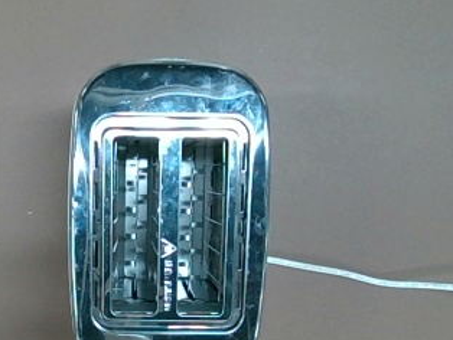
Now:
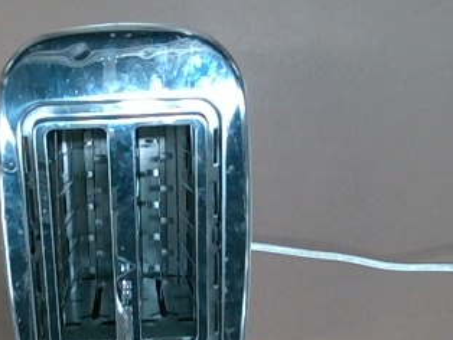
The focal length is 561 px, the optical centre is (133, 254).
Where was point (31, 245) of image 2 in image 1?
[93, 227]
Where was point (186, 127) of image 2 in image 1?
[221, 141]
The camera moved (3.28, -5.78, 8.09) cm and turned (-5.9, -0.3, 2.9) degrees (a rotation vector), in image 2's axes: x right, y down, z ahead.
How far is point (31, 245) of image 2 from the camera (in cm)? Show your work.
Match in image 1: (93, 227)
Lens distortion: small
Without the rotation = (93, 227) rotated by (5.9, 0.3, -2.9) degrees = (93, 171)
Disparity in y = 171 − 245 = -74 px
Pixels from centre = 171 − 254 = -83 px
Depth = (focal length × move down − pixels from centre × move ahead) ÷ disparity = (561 × (-5.78) − (-83) × 8.09) ÷ (-74) = (-3242.58 − (-671.47)) ÷ (-74) = -2571.11 ÷ (-74) = 34.7 cm
